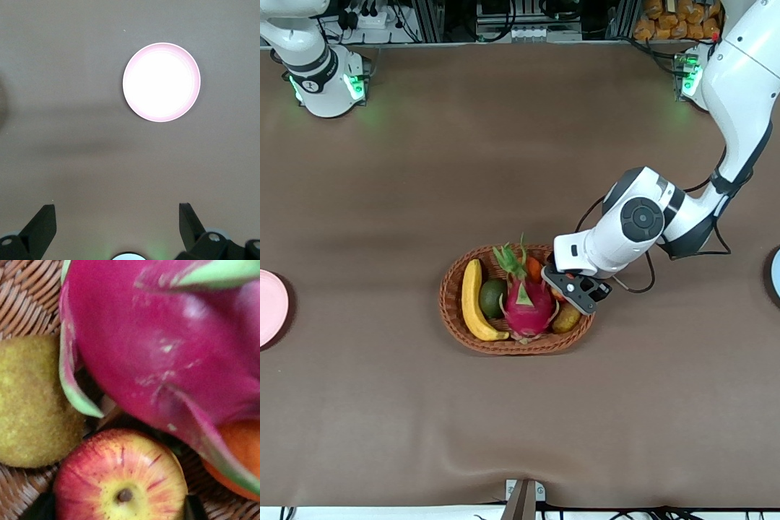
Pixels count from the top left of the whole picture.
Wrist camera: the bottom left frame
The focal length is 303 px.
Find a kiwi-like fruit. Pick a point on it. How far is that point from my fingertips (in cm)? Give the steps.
Where the fingertips would meet: pixel (119, 519), depth ≈ 16.4 cm
Kiwi-like fruit: pixel (24, 401), depth ≈ 13.7 cm
Ahead = object depth − fingertip depth = 13.7 − 16.4 = -2.7 cm
Right of the fingertips ≈ -4.2 cm
Down from the fingertips ≈ -6.4 cm
Total distance = √(ahead² + right² + down²) = √((-2.7)² + (-4.2)² + (-6.4)²) = 8.1 cm
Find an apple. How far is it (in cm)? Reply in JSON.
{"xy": [121, 500], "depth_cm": 14.4}
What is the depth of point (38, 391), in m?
0.14
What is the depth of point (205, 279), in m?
0.10
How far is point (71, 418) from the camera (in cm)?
15.2
